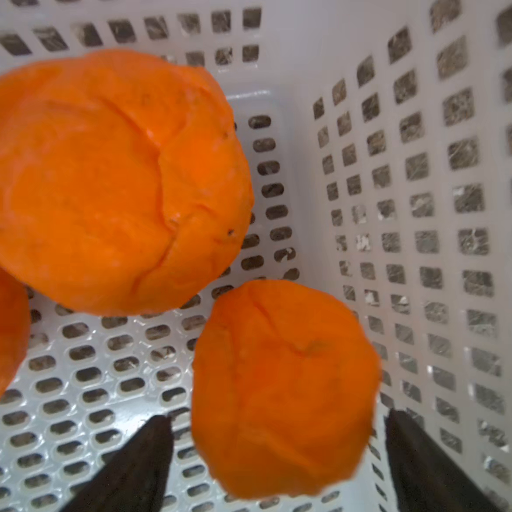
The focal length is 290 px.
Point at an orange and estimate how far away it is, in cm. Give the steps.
Position in the image: (287, 360)
Endpoints: (194, 387), (375, 393)
Span in pixels = √((375 - 194)² + (393 - 387)²) = 181 px
Real span ≈ 5.5 cm
Distance = focal length · real span / span in pixels = 290 · 5.5 / 181 = 8.8 cm
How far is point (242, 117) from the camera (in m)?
0.125
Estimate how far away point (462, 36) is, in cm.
6.6
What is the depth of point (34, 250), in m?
0.063
